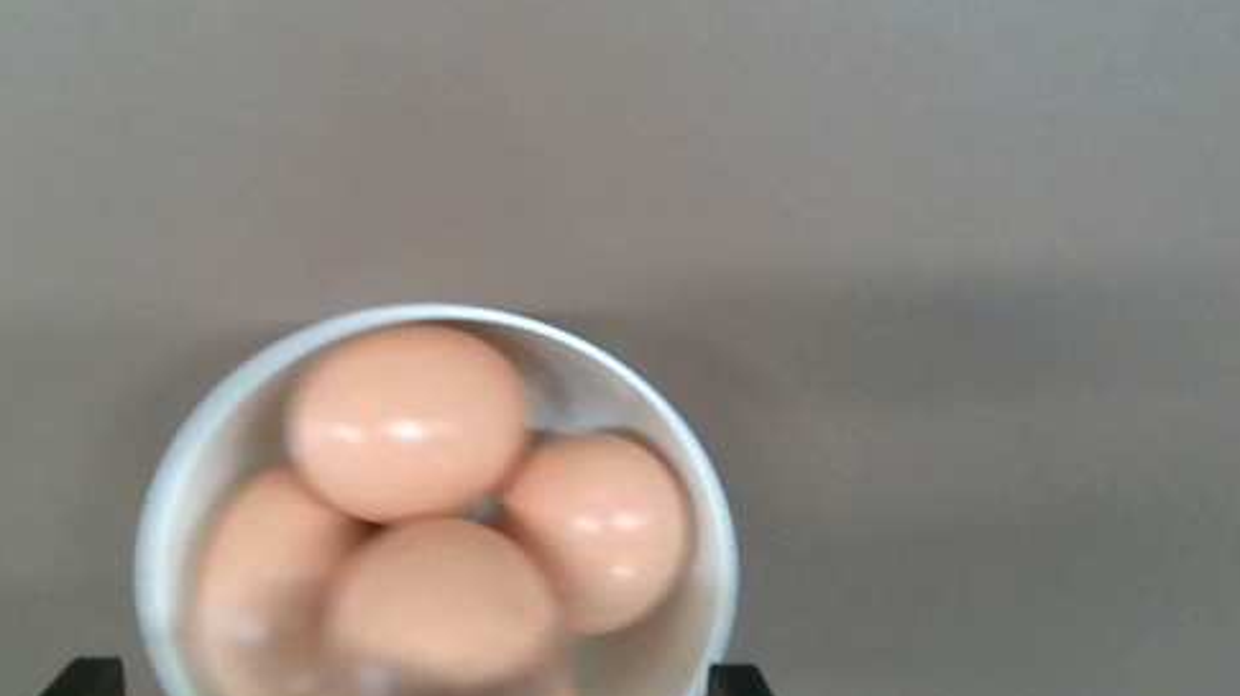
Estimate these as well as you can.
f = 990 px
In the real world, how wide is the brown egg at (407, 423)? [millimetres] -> The span of the brown egg at (407, 423) from edge to edge is 49 millimetres.
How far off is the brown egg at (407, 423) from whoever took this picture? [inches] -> The distance between the lens and the brown egg at (407, 423) is 7.6 inches.
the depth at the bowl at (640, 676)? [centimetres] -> In camera coordinates, the bowl at (640, 676) has a depth of 21.1 centimetres.
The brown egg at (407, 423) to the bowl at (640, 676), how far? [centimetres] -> From the brown egg at (407, 423) to the bowl at (640, 676) it is 7.6 centimetres.
